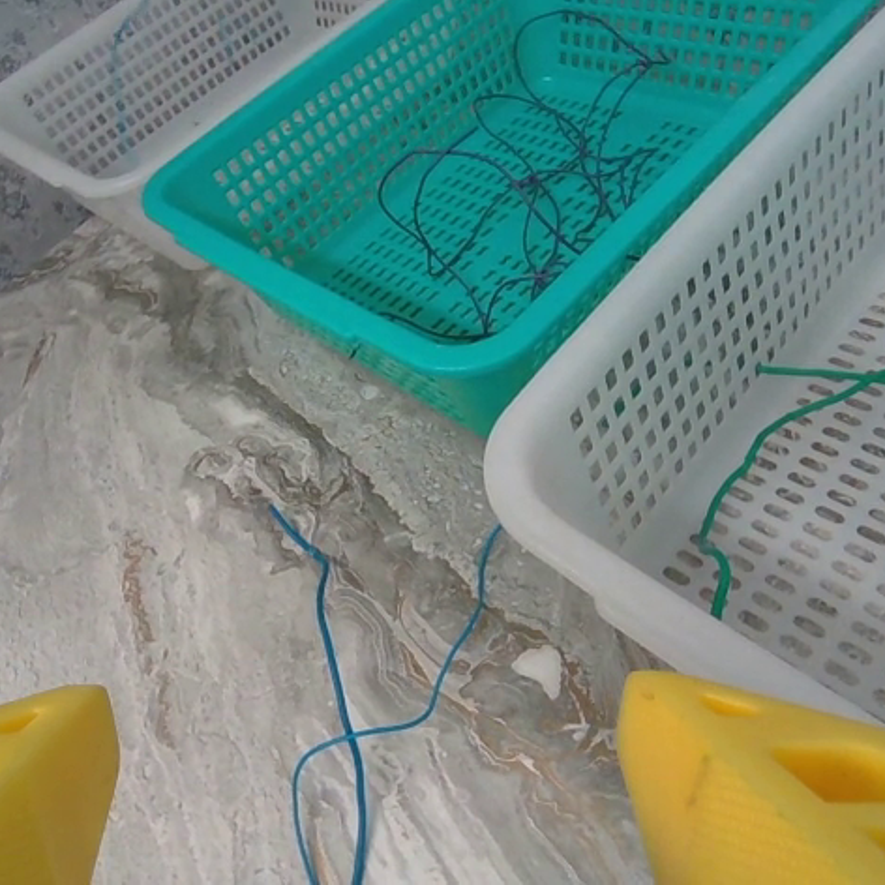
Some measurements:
[request] If we only count the gripper's forward direction, how far is the teal perforated plastic basket near 317,293 from the fingertips?
a) 23.5 centimeters
b) 15.2 centimeters
[reply] a) 23.5 centimeters
[request] left shift needed to align gripper with the teal perforated plastic basket near 317,293?
a) Yes
b) No
[reply] a) Yes
